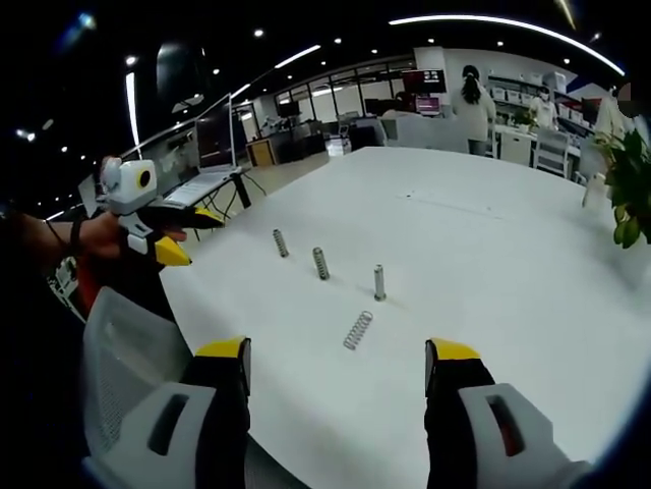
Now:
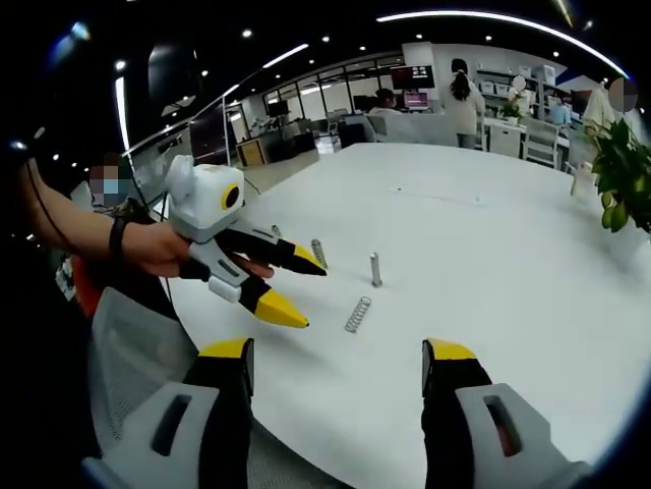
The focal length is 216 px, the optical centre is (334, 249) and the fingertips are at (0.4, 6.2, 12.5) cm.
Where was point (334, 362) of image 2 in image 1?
[333, 377]
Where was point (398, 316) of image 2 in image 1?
[401, 333]
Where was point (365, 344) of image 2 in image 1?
[365, 362]
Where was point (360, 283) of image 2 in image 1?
[362, 296]
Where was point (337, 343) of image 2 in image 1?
[336, 359]
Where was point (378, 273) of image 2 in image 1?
[382, 286]
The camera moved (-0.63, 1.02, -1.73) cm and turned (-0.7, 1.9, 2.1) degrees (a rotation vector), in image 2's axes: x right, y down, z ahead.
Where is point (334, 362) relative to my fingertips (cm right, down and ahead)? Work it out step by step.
In image 1: (333, 377)
Lens distortion: too large to triangulate
Estimated depth ≈ 23.4 cm
Right of the camera ≈ 0.0 cm
Down from the camera ≈ 13.6 cm
Offset = (right, down, depth) − fingertips = (0.0, 13.6, 23.4) − (0.4, 6.2, 12.5) = (-0.4, 7.4, 10.9) cm
Between the fingers? no
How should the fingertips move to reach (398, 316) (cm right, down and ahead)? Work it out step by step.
In image 1: (401, 333)
Lens distortion: too large to triangulate
Estimated depth ≈ 26.7 cm
Right of the camera ≈ 8.5 cm
Down from the camera ≈ 8.9 cm
Offset = (right, down, depth) − fingertips = (8.5, 8.9, 26.7) − (0.4, 6.2, 12.5) = (8.1, 2.7, 14.2) cm
Between the fingers? no
